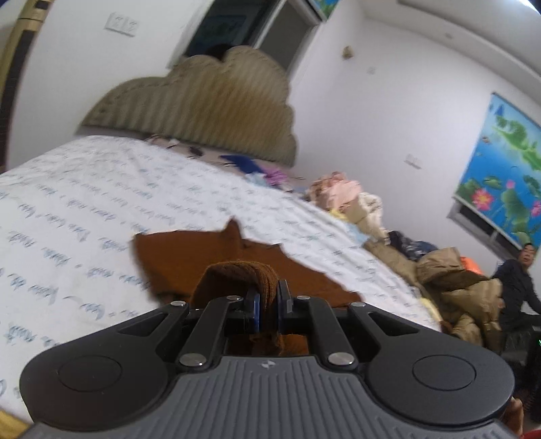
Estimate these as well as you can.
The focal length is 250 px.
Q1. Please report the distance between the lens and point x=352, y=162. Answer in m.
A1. Roughly 2.465 m

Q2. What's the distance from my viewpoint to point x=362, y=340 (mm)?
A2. Roughly 73 mm

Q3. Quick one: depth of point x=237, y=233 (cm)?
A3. Roughly 52.8 cm

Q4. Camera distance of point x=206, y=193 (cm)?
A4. Roughly 72.0 cm

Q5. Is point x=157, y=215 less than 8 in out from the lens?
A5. Nope

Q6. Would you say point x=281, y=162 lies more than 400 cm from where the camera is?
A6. Nope

